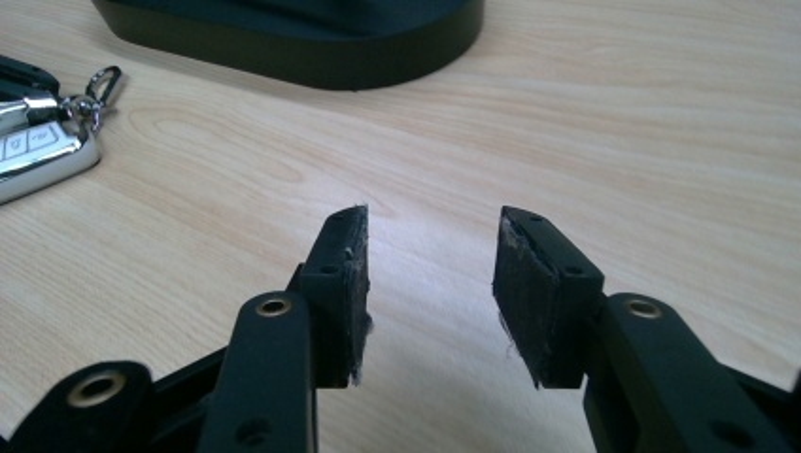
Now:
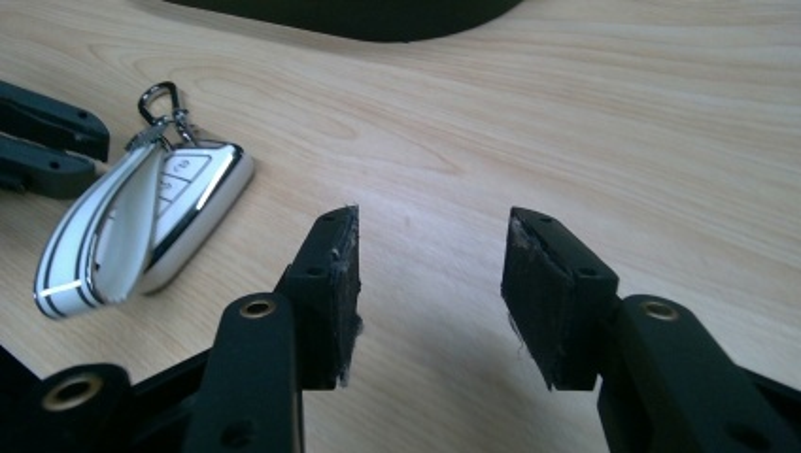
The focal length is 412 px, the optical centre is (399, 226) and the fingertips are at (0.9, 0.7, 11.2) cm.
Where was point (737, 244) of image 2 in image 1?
[627, 281]
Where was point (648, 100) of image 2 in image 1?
[563, 152]
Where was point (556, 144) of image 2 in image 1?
[481, 190]
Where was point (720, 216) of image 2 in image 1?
[614, 256]
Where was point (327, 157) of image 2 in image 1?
[274, 199]
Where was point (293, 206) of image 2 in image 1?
[240, 245]
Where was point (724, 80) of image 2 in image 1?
[626, 135]
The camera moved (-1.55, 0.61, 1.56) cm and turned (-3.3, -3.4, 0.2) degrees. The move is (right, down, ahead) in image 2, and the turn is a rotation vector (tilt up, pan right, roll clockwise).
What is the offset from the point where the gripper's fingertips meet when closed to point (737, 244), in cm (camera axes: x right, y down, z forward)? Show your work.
Same point in image 1: (627, 281)
Lens distortion: small
With the camera's turn undone = (627, 281) rotated by (3.3, 3.4, -0.2) degrees = (659, 258)
Disparity in x = 659 − 737 = -78 px
Pixels from centre = 659 − 399 = 260 px
Depth = (focal length × move right − pixels from centre × move ahead) ÷ disparity = (412 × (-1.55) − 260 × 1.56) ÷ (-78) = (-638.6 − 405.6) ÷ (-78) = -1044.2 ÷ (-78) = 13.4 cm
Right of the camera = (x − centre x) × depth ÷ focal length = (737 − 399) × 13.4 ÷ 412 = 11.0 cm
Down from the camera = (y − centre y) × depth ÷ focal length = (244 − 226) × 13.4 ÷ 412 = 0.6 cm
Offset = (right, down, depth) − fingertips = (11.0, 0.6, 13.4) − (0.9, 0.7, 11.2) = (10.1, -0.1, 2.2) cm
Between the fingers? no
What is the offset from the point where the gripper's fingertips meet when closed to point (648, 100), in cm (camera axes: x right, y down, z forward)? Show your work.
Same point in image 1: (563, 152)
Lens distortion: small
With the camera's turn undone = (563, 152) rotated by (3.3, 3.4, -0.2) degrees = (594, 124)
Disparity in x = 594 − 648 = -54 px
Pixels from centre = 594 − 399 = 195 px
Depth = (focal length × move right − pixels from centre × move ahead) ÷ disparity = (412 × (-1.55) − 195 × 1.56) ÷ (-54) = (-638.6 − 304.2) ÷ (-54) = -942.8 ÷ (-54) = 17.5 cm
Right of the camera = (x − centre x) × depth ÷ focal length = (648 − 399) × 17.5 ÷ 412 = 10.6 cm
Down from the camera = (y − centre y) × depth ÷ focal length = (100 − 226) × 17.5 ÷ 412 = -5.4 cm
Offset = (right, down, depth) − fingertips = (10.6, -5.4, 17.5) − (0.9, 0.7, 11.2) = (9.7, -6.1, 6.3) cm
Between the fingers? no
